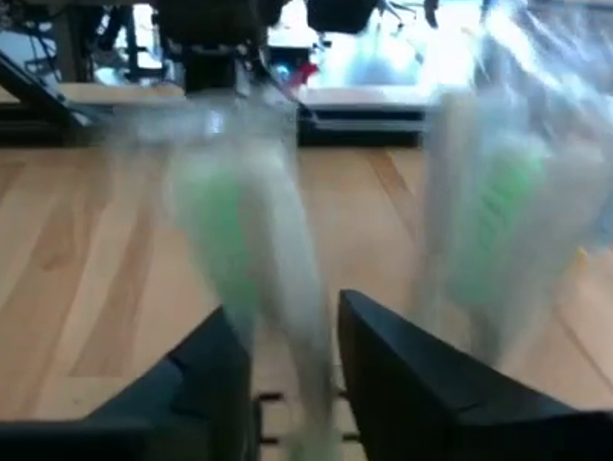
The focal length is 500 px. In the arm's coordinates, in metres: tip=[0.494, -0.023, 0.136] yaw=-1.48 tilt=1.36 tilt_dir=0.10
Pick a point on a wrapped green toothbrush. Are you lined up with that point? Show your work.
Wrapped green toothbrush: pixel (247, 252)
Going straight down, the gripper lands: below the picture
Offset right in the picture ≈ -0.013 m
Offset up in the picture ≈ -0.006 m, after correcting for the viewing angle (in raw pixels, the point is above the landing spot)
Picture right, in the arm's axes = (cos(yaw), sin(yaw)) = (cos(-1.48), sin(-1.48)) = (0.091, -0.996)
Picture up, in the arm's axes = (-sin(yaw), cos(yaw)) = (0.996, 0.091)
Move = offset right × picture right + offset up × picture up = -0.013 × (0.091, -0.996) + (-0.006) × (0.996, 0.091) = (-0.007, 0.012) m
Goal = tip + move = (0.494, -0.023) + (-0.007, 0.012) = (0.487, -0.011) m
Length of the move = √((-0.007)² + 0.012²) = 0.014 m
Lined up (within 0.02 m)? 0.014 < 0.02, so yes
